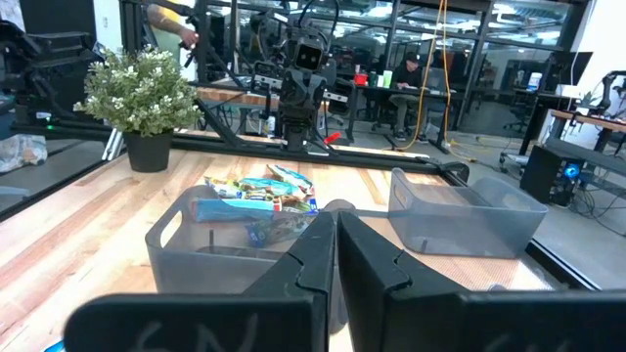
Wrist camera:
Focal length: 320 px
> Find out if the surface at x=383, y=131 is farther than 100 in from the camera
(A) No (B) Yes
B
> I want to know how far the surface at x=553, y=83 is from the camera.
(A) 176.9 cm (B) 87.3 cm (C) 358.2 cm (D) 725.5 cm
C
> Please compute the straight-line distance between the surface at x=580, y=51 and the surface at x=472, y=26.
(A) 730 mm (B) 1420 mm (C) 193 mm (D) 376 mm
B
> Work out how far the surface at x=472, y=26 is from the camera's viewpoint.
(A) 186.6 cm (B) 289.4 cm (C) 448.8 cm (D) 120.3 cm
C
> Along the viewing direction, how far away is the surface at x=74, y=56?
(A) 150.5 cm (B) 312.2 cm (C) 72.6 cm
C
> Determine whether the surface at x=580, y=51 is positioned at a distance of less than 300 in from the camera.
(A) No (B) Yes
B
